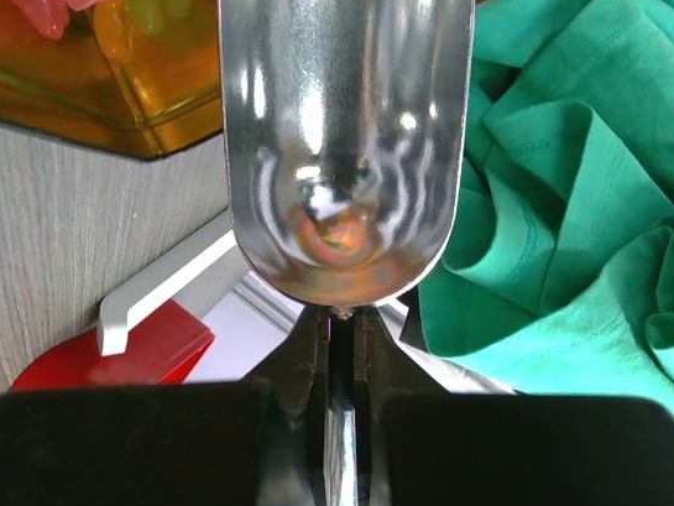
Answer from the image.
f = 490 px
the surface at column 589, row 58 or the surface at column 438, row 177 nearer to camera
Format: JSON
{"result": "surface at column 438, row 177"}

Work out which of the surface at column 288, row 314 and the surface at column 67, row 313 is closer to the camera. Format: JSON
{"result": "surface at column 67, row 313"}

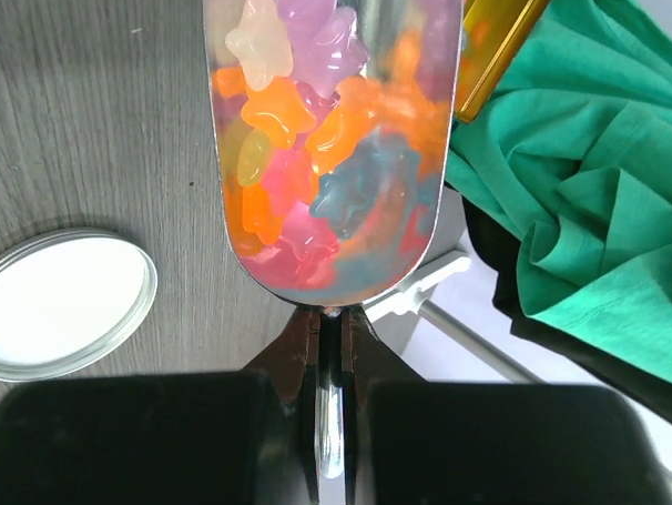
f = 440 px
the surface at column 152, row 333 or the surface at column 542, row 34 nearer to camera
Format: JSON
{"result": "surface at column 152, row 333"}

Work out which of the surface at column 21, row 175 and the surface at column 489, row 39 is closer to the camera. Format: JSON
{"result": "surface at column 21, row 175"}

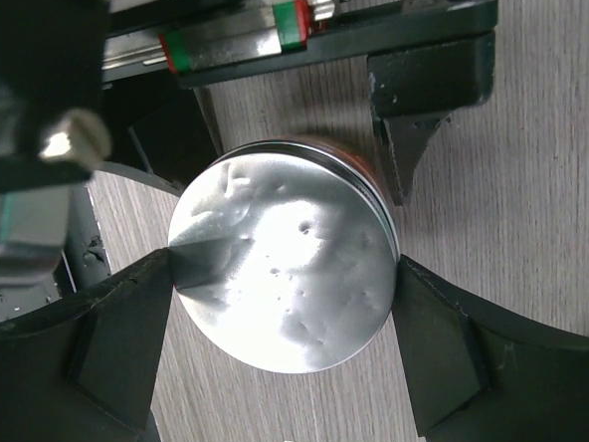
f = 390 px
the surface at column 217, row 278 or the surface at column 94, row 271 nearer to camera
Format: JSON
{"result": "surface at column 217, row 278"}

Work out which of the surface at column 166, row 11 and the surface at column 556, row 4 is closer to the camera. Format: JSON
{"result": "surface at column 166, row 11"}

